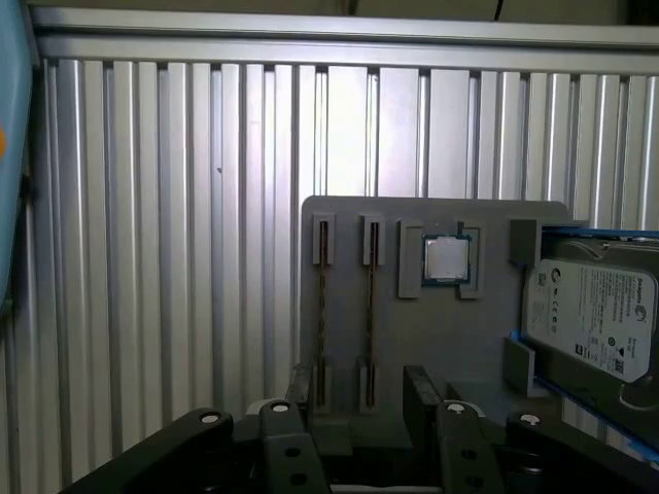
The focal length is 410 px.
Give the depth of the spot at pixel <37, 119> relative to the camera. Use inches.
11.8 inches.
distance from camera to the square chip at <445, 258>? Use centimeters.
30.1 centimeters.
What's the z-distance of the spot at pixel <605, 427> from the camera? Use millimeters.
335 millimeters.
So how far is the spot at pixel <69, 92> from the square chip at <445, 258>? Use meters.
0.306 meters.
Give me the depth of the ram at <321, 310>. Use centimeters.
30.9 centimeters.
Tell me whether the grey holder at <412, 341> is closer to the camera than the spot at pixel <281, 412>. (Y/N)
N.
